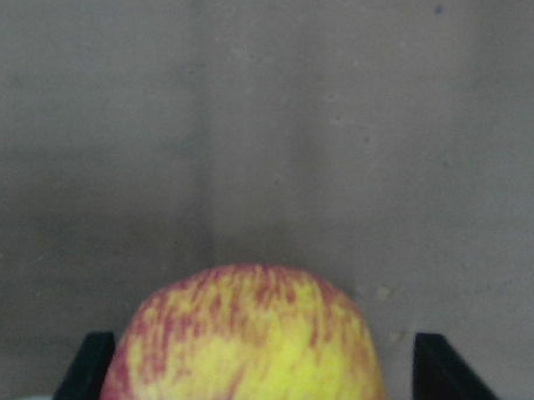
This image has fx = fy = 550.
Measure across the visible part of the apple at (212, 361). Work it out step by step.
Real size ≈ 5.7 cm
Edge pixels: (113, 361), (377, 361)
Size in the image = 377 − 113 = 264 px
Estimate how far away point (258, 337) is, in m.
0.109
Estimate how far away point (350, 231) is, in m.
0.155
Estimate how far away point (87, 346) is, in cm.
13.0
